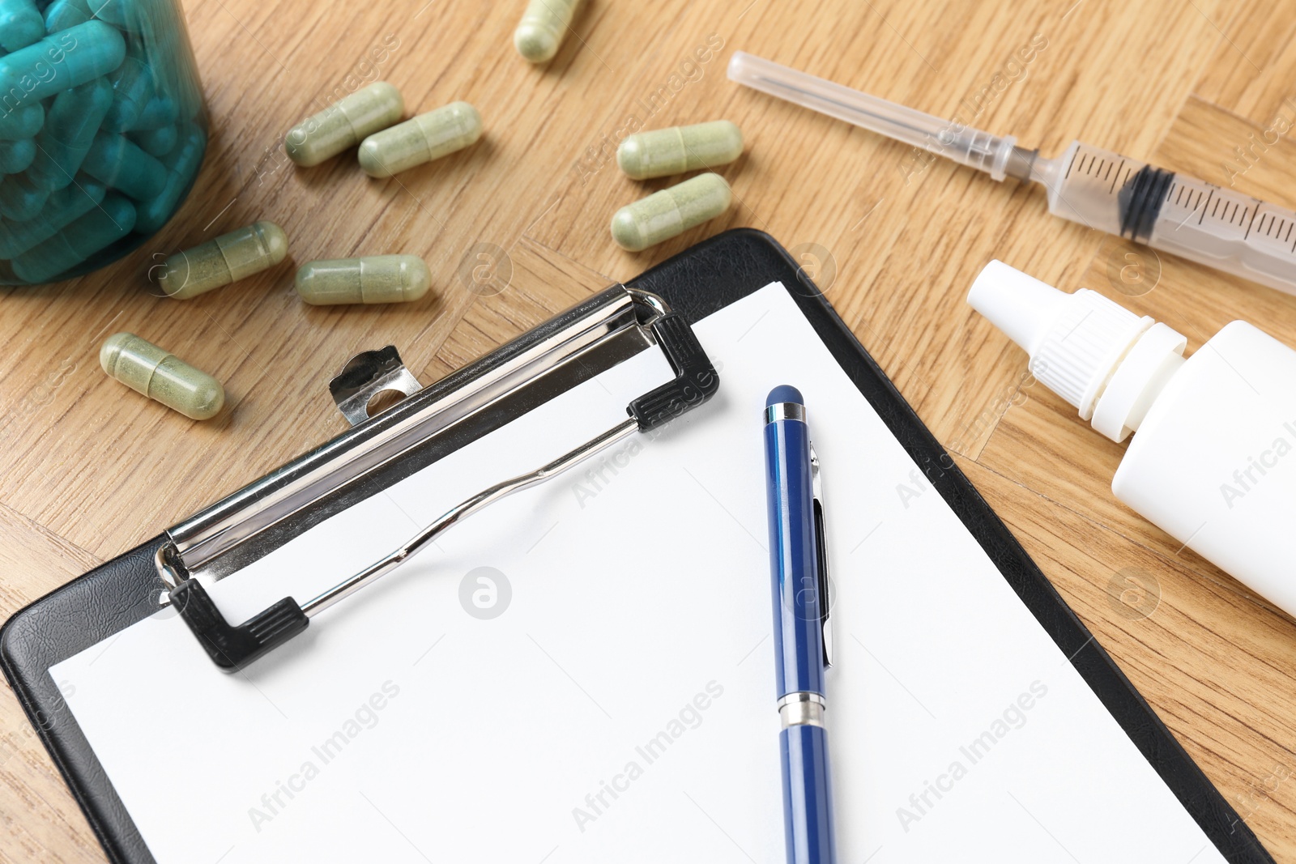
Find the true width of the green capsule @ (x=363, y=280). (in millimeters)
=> 8mm.
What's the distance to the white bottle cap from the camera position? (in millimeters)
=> 269mm.
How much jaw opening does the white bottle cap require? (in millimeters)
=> 18mm.
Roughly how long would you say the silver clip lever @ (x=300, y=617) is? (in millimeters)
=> 97mm.
